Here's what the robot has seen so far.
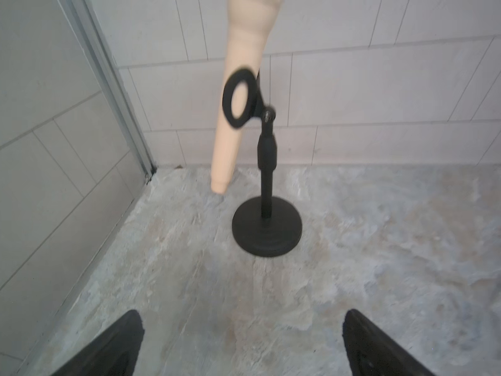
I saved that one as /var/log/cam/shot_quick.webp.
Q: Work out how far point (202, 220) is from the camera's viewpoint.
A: 369 millimeters
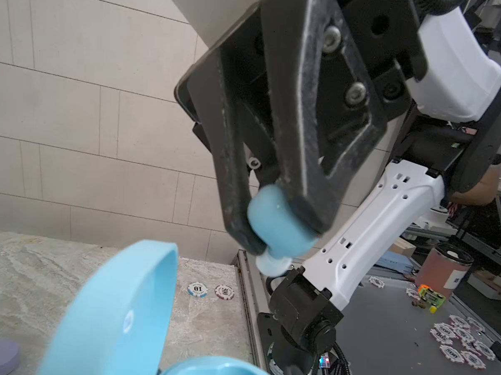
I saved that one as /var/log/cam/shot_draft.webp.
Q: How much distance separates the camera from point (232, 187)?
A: 85 millimeters
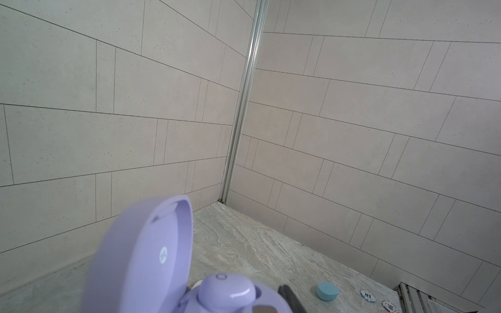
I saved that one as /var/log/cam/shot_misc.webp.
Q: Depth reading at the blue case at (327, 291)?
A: 533 millimeters
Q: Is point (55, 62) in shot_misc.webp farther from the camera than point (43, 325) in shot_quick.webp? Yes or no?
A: yes
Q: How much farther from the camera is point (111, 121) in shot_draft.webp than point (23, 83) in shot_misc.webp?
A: 247 millimeters
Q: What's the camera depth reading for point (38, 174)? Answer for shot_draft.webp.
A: 579 millimeters
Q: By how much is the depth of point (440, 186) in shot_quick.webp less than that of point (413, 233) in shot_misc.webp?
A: 284 millimeters
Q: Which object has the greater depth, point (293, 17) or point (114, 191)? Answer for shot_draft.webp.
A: point (114, 191)
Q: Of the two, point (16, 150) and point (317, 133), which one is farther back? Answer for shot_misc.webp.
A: point (317, 133)
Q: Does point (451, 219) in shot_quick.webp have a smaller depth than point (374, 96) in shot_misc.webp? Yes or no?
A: yes
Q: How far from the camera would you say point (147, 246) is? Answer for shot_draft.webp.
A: 75 millimeters
